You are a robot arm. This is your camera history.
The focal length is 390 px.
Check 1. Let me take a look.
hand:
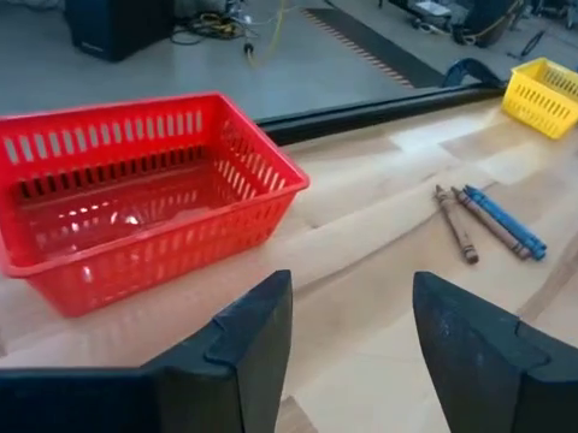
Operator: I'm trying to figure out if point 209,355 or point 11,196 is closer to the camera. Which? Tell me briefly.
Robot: Point 209,355 is closest.
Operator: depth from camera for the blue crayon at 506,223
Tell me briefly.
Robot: Depth: 329 mm.
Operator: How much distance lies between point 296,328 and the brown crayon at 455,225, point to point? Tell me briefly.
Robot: 177 mm or so.
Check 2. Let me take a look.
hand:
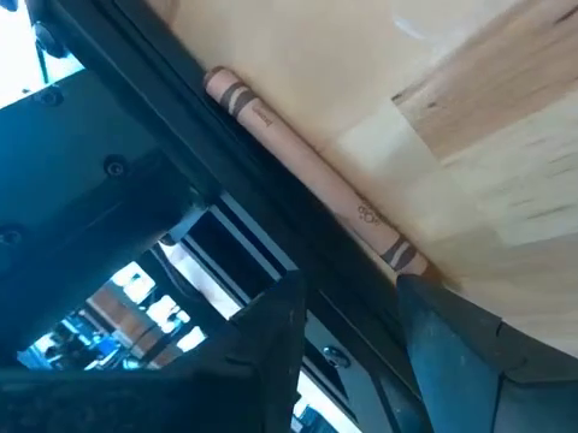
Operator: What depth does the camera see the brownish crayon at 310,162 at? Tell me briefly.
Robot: 109 mm.
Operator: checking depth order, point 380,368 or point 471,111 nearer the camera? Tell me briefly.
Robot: Point 471,111, by the look of it.
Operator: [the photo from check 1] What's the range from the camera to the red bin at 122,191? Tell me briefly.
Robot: About 275 mm.
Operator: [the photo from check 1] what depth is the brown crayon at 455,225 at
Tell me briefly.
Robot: Looks like 323 mm.
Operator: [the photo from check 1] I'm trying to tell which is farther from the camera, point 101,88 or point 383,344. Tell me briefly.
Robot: Farther: point 101,88
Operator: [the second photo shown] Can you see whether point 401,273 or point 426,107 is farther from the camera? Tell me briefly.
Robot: Point 401,273 sits farther back.
